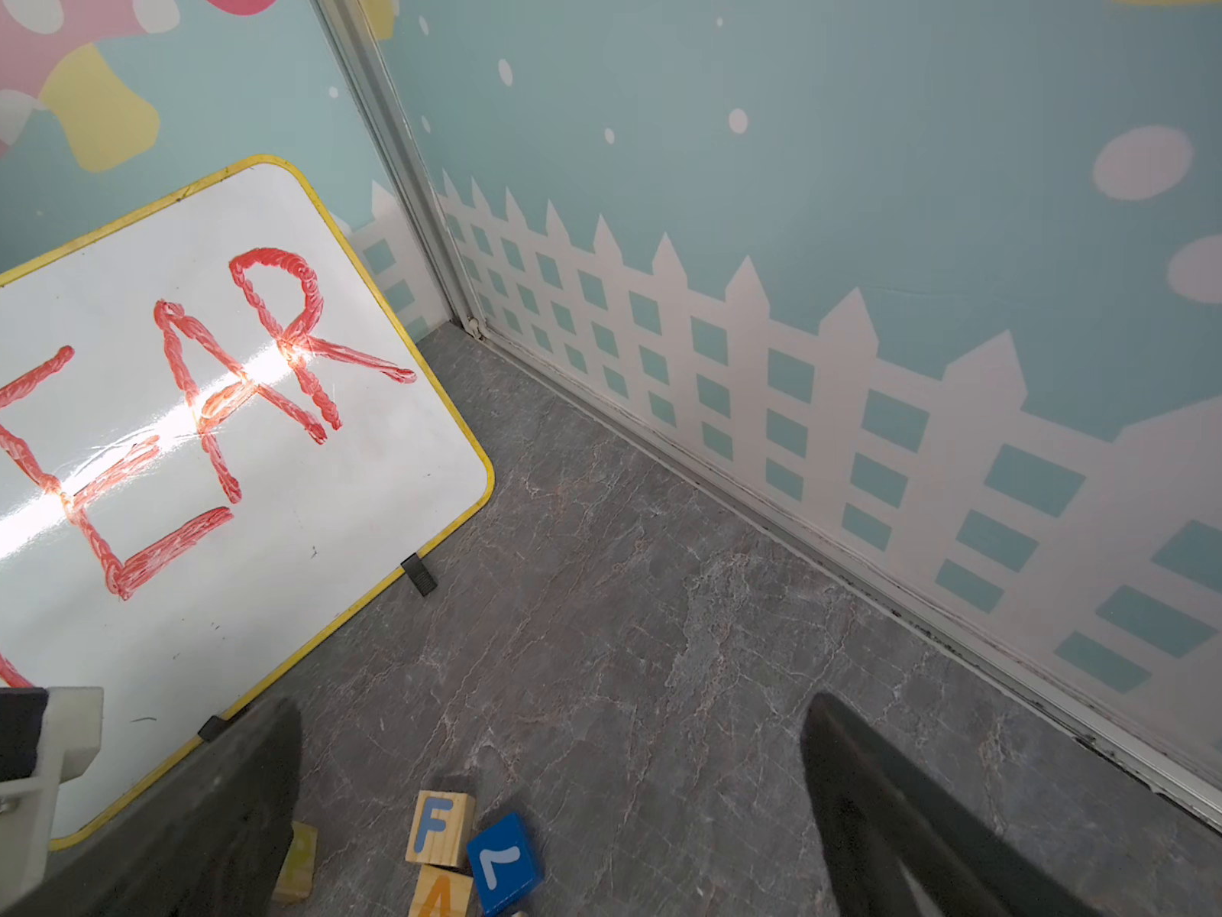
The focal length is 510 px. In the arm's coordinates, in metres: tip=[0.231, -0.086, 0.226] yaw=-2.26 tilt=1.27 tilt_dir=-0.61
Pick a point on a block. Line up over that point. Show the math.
Block: at (439, 835)
Where the gripper would land: (679, 905)
Gap right in the image ≈ -0.122 m
Gap up in the image ≈ 0.028 m
Image right, in the arm's axes = (cos(yaw), sin(yaw)) = (cos(-2.26), sin(-2.26)) = (-0.636, -0.772)
Image up, in the arm's axes = (-sin(yaw), cos(yaw)) = (0.772, -0.636)
Move = gap right × image right + gap up × image up = -0.122 × (-0.636, -0.772) + 0.028 × (0.772, -0.636) = (0.099, 0.076) m
Target = tip + move = (0.231, -0.086) + (0.099, 0.076) = (0.330, -0.010) m
Distance to move = √(0.099² + 0.076²) = 0.125 m
Already lined up (within 0.02 m)? 0.125 ≥ 0.02, so no
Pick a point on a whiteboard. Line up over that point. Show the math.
Whiteboard: at (307, 523)
Where the gripper would land: (679, 905)
Gap right in the image ≈ -0.221 m
Gap up in the image ≈ 0.191 m
Image right, in the arm's axes = (cos(yaw), sin(yaw)) = (cos(-2.26), sin(-2.26)) = (-0.636, -0.772)
Image up, in the arm's axes = (-sin(yaw), cos(yaw)) = (0.772, -0.636)
Move = gap right × image right + gap up × image up = -0.221 × (-0.636, -0.772) + 0.191 × (0.772, -0.636) = (0.288, 0.049) m
Target = tip + move = (0.231, -0.086) + (0.288, 0.049) = (0.519, -0.037) m
Distance to move = √(0.288² + 0.049²) = 0.292 m
Already lined up (within 0.02 m)? 0.292 ≥ 0.02, so no
